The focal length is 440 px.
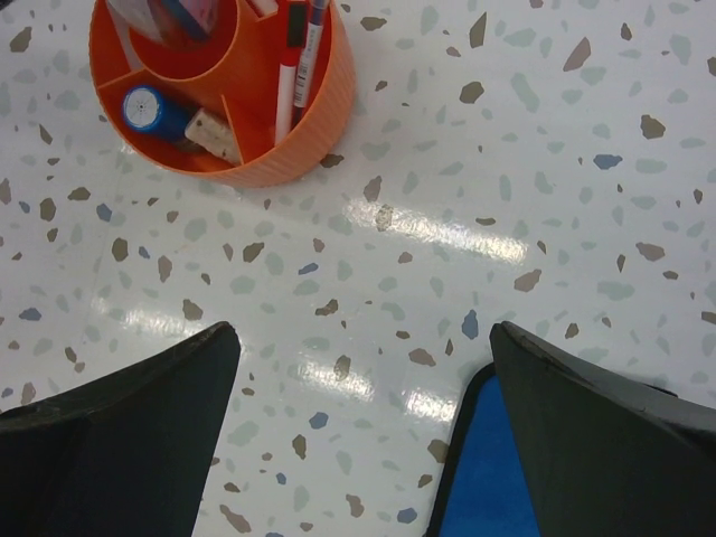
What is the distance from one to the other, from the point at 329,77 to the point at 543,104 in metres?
0.172

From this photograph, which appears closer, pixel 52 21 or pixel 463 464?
pixel 463 464

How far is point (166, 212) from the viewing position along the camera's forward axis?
1.146ft

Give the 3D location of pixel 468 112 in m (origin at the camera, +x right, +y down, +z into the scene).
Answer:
(0.075, -0.121, 0.326)

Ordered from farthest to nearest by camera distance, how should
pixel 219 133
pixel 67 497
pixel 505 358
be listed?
pixel 219 133 → pixel 505 358 → pixel 67 497

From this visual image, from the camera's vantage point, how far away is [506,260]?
32.7cm

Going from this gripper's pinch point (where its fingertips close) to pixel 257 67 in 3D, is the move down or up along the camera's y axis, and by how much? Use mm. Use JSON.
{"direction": "up", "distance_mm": 133}

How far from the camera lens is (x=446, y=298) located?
13.05 inches

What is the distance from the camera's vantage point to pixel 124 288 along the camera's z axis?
354 mm

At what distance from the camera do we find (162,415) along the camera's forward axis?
95mm

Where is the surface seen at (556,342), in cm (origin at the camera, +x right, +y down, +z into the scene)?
(14.1, 5.0, 32.5)

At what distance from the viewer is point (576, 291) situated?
32.3 cm

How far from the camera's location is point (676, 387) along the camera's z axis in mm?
318

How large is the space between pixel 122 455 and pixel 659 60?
39.2 cm

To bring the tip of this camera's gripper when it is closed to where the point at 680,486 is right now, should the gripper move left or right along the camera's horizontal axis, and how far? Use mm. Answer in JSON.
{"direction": "right", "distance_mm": 45}

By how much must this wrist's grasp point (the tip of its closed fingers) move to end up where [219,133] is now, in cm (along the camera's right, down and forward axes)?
(-9.2, -10.7, 12.8)

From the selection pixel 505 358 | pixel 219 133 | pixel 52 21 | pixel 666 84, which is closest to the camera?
pixel 505 358

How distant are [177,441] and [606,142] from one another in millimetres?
335

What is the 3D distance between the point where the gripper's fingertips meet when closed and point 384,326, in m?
0.189

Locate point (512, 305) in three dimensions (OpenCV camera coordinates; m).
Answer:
(0.109, 0.023, 0.327)

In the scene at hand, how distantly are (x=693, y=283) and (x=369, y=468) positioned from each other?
0.276 m

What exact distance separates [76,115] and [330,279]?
247mm

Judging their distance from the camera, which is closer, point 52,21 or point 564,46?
point 564,46

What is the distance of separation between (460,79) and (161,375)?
30.6 cm

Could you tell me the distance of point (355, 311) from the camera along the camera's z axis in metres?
0.338

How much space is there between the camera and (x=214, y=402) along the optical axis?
0.414 ft

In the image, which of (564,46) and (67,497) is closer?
(67,497)
